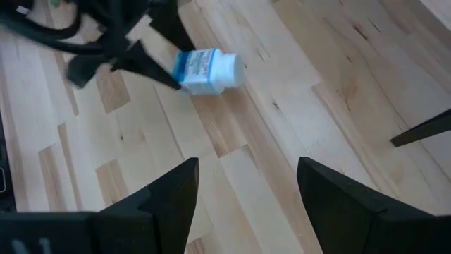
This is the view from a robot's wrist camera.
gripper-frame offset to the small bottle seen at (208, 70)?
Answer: left: 34 millimeters, then up: 27 millimeters, then forward: 173 millimeters
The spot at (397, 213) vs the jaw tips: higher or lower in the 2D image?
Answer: lower
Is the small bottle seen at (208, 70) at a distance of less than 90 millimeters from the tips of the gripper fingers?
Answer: no
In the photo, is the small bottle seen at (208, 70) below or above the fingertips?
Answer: above
